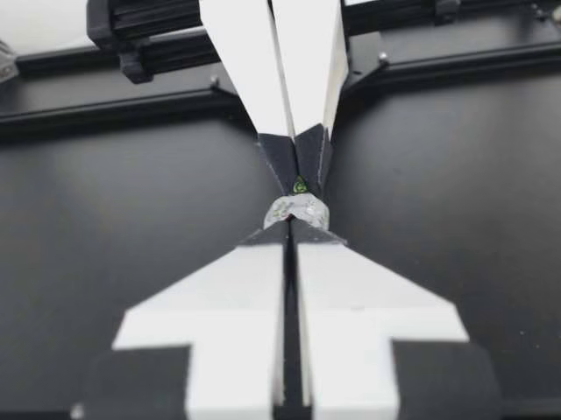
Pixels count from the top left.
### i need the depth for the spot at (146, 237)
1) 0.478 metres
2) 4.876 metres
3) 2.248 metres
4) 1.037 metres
1) 0.478 metres

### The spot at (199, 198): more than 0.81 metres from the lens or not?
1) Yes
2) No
2) No

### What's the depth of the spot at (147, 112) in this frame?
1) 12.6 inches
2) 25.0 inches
2) 25.0 inches

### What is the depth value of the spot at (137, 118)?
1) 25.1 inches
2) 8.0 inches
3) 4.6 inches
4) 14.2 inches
1) 25.1 inches

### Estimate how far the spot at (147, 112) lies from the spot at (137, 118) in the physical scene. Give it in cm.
1.4 centimetres

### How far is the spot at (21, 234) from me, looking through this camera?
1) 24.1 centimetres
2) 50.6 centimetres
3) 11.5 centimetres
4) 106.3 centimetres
2) 50.6 centimetres

